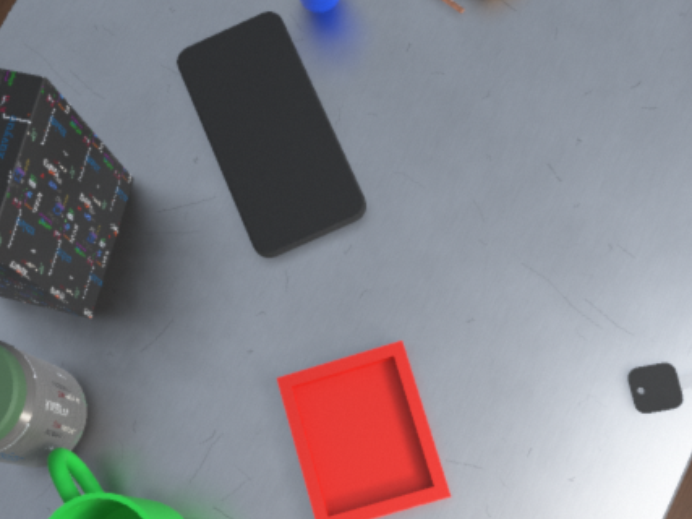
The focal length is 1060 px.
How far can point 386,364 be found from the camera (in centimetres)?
62.8

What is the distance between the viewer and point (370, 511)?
597 mm

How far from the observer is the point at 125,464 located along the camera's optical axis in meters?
0.630

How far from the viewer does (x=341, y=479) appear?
61.3 centimetres

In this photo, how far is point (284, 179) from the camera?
0.659 metres

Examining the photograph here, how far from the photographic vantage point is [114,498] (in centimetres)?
54.7

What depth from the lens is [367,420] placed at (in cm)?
62.0

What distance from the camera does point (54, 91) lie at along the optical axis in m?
0.542

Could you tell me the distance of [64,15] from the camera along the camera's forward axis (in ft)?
2.346

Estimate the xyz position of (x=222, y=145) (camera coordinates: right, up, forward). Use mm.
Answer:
(-78, 72, 669)
